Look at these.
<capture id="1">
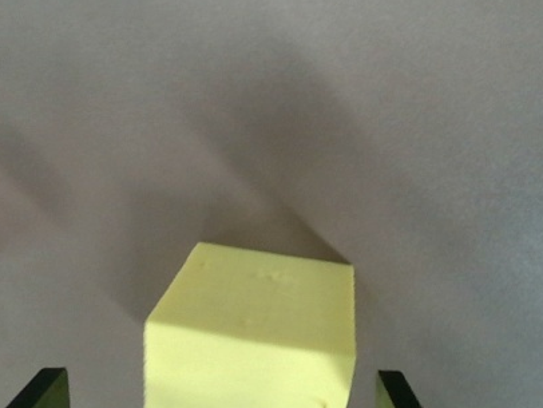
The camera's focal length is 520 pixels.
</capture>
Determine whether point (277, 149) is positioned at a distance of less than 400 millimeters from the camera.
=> Yes
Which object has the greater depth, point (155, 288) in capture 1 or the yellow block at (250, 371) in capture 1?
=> Farther: point (155, 288) in capture 1
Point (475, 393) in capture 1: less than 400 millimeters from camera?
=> Yes
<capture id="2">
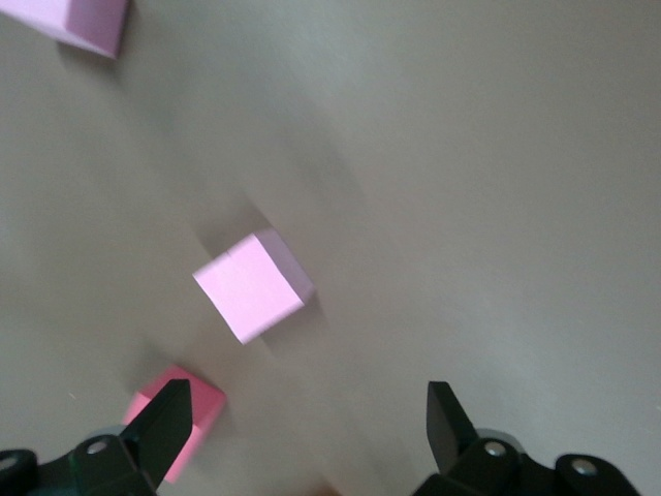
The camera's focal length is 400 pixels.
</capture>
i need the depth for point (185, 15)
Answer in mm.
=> The camera is 340 millimeters from point (185, 15).
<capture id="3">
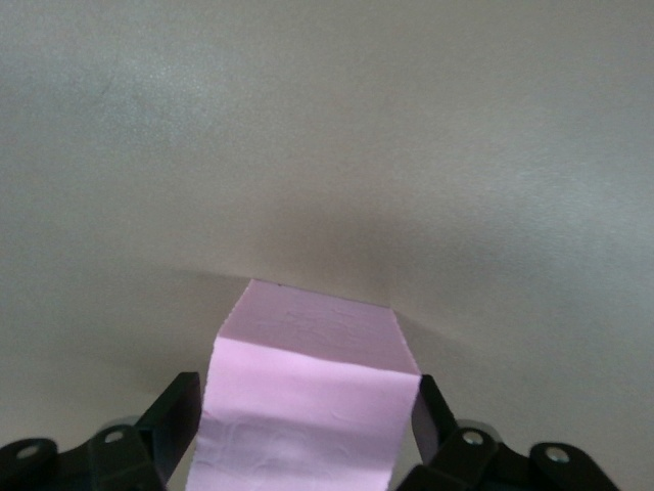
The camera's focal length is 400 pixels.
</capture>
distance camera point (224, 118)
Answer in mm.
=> It's 156 millimeters away.
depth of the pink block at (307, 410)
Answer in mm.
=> Looks like 117 millimeters.
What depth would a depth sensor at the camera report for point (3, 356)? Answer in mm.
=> It's about 176 millimeters away.
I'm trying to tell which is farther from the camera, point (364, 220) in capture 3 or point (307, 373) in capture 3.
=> I'd go with point (364, 220) in capture 3.
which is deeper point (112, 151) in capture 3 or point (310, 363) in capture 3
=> Probably point (112, 151) in capture 3.
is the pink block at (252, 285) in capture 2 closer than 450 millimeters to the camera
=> Yes
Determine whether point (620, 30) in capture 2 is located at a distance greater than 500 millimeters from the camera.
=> No
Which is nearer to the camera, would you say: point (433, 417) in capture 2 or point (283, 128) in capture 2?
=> Point (433, 417) in capture 2, I think.
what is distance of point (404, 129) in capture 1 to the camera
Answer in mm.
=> Close to 182 millimeters.
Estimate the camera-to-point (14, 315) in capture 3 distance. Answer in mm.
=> Estimated at 172 millimeters.
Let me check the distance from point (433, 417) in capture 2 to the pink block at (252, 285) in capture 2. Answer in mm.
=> Somewhere around 191 millimeters.
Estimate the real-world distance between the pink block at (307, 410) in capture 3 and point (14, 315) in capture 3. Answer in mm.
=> That's roughly 143 millimeters.
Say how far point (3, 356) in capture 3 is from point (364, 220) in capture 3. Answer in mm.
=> ~171 millimeters
